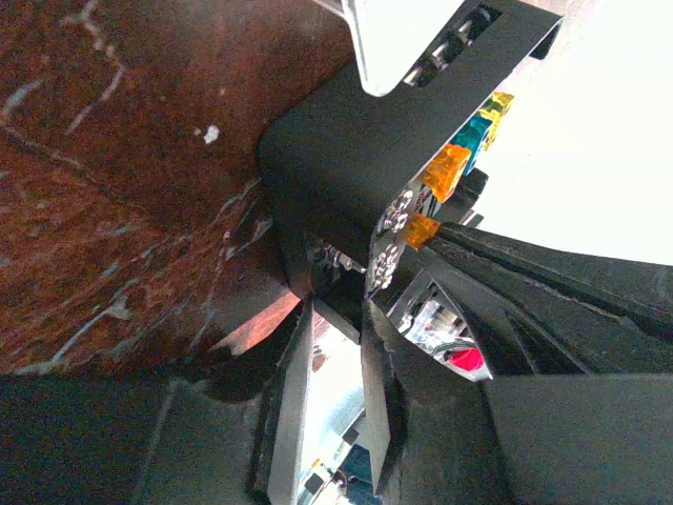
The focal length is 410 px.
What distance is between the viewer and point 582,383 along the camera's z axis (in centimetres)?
3.4

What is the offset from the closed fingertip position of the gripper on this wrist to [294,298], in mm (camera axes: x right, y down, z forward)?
(-11, 0, 14)

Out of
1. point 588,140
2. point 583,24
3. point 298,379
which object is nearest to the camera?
point 298,379

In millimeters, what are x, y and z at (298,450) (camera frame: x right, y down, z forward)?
(-11, 55, 114)

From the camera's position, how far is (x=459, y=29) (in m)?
0.104

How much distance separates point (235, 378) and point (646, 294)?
0.315 feet

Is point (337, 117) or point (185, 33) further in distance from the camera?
point (337, 117)

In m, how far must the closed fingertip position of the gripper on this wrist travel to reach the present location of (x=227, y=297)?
0.041

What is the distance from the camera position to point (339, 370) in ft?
1.118

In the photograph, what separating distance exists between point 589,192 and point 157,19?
672 millimetres

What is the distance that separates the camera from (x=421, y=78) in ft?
0.317

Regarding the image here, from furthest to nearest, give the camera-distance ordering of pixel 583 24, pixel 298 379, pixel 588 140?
pixel 588 140, pixel 583 24, pixel 298 379

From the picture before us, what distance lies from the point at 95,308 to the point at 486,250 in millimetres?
102

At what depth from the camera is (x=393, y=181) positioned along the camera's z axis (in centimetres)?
7.8

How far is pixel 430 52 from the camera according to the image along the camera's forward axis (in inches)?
3.88

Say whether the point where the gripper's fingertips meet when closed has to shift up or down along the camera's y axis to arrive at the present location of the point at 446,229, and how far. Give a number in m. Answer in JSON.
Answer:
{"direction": "up", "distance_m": 0.026}

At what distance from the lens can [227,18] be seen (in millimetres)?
65

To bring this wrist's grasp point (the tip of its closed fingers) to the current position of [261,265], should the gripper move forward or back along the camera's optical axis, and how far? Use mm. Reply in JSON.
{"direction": "back", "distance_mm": 26}

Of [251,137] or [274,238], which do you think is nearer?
[251,137]

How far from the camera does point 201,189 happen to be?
0.083m

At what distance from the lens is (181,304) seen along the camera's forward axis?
101mm

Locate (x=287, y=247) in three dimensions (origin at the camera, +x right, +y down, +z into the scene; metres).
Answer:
(-0.014, -0.002, 0.118)

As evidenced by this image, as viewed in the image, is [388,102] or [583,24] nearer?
[388,102]

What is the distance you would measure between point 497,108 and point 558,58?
0.975 feet

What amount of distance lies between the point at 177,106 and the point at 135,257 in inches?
1.19

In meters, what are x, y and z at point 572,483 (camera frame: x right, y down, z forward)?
(0.017, 0.016, 0.029)
